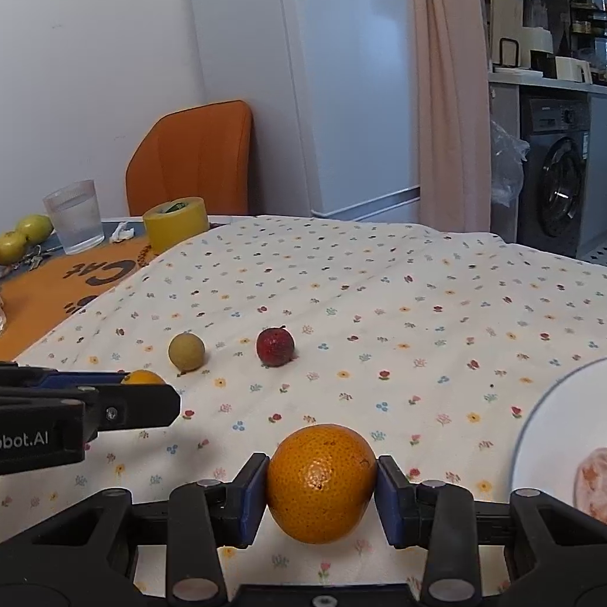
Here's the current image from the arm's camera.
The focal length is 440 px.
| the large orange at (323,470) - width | 3 centimetres |
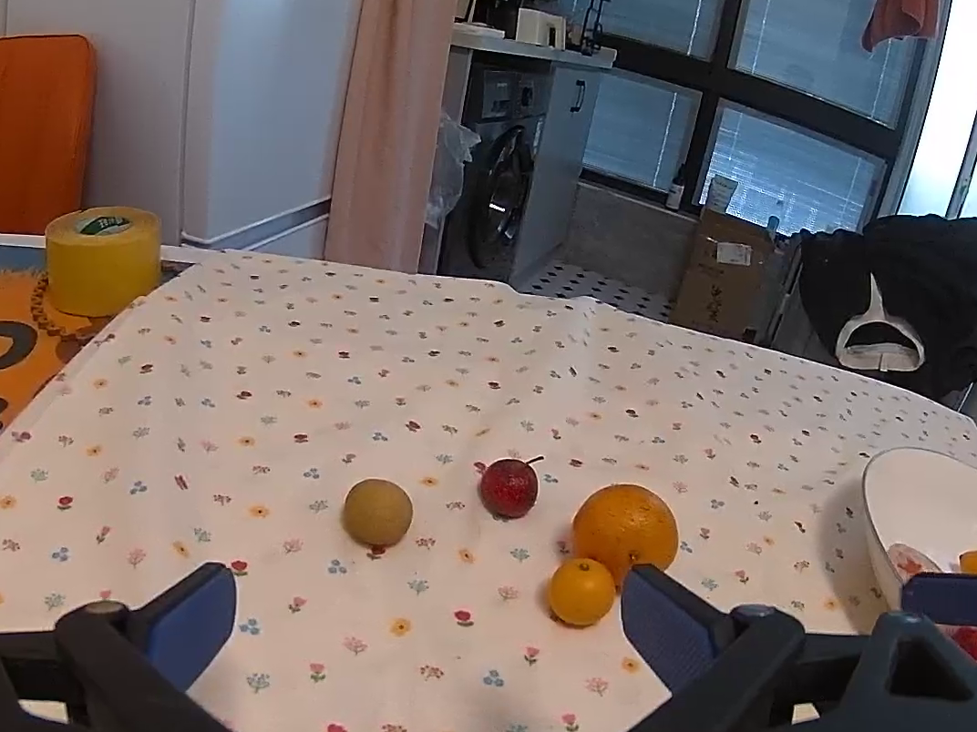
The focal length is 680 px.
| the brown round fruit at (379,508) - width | 3 centimetres |
